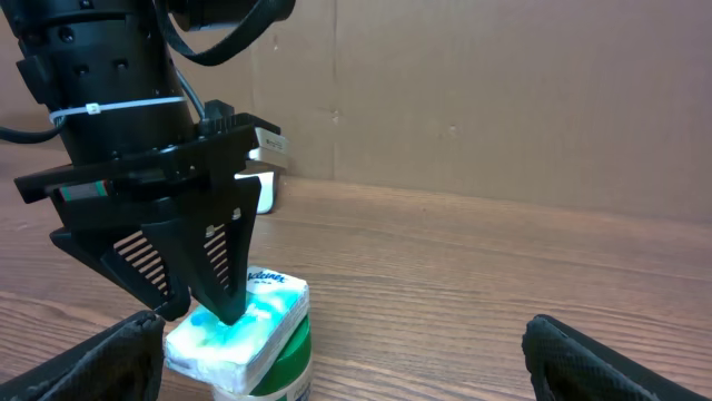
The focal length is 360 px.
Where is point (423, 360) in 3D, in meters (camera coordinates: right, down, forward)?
(0.061, 0.139, 0.309)

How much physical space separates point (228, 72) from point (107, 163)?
0.52m

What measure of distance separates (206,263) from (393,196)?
456mm

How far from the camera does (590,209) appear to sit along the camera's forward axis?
58.4cm

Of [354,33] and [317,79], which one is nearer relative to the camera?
[354,33]

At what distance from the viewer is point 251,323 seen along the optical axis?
0.644 feet

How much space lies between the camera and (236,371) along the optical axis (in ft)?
0.57

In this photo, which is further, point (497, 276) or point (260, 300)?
point (497, 276)

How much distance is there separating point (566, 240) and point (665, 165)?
0.678 feet

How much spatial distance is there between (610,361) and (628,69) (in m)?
0.58

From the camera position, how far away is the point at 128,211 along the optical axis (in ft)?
0.50

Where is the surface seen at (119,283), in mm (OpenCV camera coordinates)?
(-122, 44, 188)

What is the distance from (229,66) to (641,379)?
2.161ft

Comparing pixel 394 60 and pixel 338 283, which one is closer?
pixel 338 283

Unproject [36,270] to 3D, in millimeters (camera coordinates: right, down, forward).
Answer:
(-354, 79, 399)

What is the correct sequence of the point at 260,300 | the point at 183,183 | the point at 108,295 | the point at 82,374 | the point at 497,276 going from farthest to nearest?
the point at 497,276 > the point at 108,295 > the point at 260,300 > the point at 183,183 > the point at 82,374

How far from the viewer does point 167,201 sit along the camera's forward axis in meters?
0.15

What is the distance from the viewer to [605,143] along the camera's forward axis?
54.1cm

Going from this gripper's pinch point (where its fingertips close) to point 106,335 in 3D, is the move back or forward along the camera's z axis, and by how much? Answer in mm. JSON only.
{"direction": "back", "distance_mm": 18}

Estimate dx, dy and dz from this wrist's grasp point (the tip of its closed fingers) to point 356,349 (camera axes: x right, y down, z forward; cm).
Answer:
(0.3, 9.8, 22.3)

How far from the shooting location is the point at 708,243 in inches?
19.78

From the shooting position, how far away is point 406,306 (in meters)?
0.37

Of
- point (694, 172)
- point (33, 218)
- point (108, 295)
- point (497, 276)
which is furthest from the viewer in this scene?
point (694, 172)

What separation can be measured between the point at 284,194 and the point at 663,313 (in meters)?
0.51

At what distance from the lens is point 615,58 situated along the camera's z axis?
494 mm

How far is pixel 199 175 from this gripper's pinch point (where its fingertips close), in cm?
10.3

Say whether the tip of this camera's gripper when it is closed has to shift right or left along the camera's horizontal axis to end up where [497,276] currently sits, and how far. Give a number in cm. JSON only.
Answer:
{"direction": "right", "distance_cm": 16.8}
